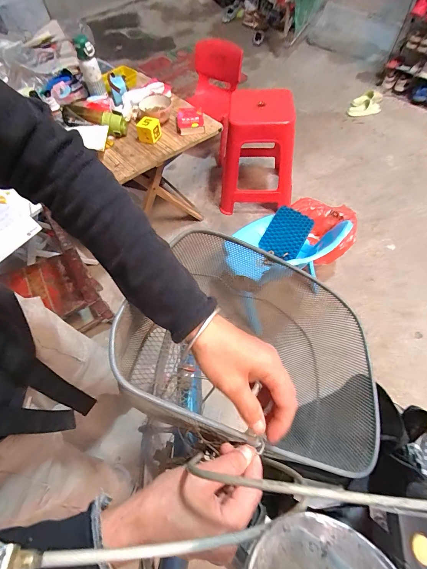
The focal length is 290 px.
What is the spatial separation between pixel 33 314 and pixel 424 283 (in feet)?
5.011

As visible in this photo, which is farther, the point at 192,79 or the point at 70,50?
the point at 192,79

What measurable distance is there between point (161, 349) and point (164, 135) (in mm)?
952

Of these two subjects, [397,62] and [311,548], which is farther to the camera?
[397,62]

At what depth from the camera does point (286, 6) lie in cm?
207.4

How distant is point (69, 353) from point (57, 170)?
409 mm

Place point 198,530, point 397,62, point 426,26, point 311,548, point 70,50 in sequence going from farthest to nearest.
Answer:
1. point 397,62
2. point 426,26
3. point 70,50
4. point 198,530
5. point 311,548

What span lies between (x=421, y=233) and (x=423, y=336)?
1.894 ft

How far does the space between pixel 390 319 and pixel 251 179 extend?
1.118 m

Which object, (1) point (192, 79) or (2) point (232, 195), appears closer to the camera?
(2) point (232, 195)

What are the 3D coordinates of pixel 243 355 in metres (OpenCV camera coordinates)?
(0.027, 0.063, 0.264)

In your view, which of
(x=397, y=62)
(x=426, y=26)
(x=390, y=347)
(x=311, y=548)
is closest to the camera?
(x=311, y=548)

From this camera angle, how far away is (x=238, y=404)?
0.882ft

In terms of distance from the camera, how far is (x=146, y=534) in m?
0.215

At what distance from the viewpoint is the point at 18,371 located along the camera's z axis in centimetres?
37.5

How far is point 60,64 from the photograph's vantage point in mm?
1455

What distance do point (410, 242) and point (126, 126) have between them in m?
1.411

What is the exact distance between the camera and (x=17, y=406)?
0.377 metres

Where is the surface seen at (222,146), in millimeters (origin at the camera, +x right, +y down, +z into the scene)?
(56, -820, 1745)

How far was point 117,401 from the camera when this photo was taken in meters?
1.035

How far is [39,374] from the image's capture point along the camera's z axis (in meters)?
0.406

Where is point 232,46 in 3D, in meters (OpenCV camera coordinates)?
(0.092, -1.148, 1.424)

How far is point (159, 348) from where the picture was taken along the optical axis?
527mm
